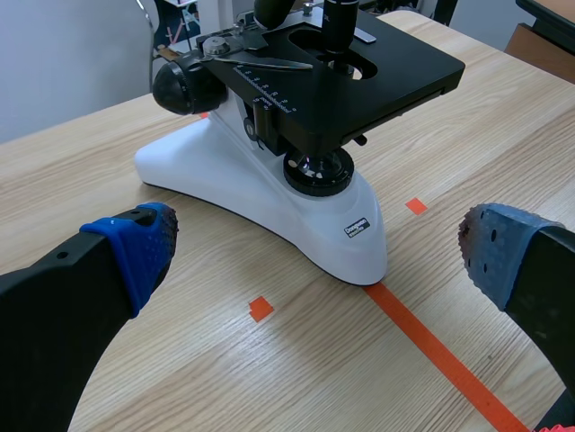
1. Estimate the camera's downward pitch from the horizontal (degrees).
51°
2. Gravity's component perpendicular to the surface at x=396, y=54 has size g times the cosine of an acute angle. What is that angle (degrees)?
1°
